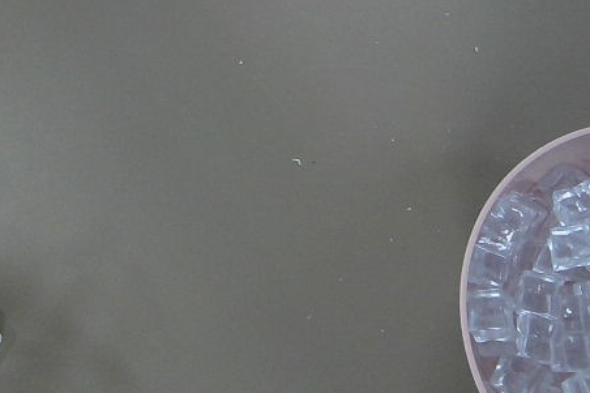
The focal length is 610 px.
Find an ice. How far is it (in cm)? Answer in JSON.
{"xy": [569, 242], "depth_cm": 35.6}
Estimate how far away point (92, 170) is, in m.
0.437
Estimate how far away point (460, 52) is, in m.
0.451
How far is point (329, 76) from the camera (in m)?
0.449
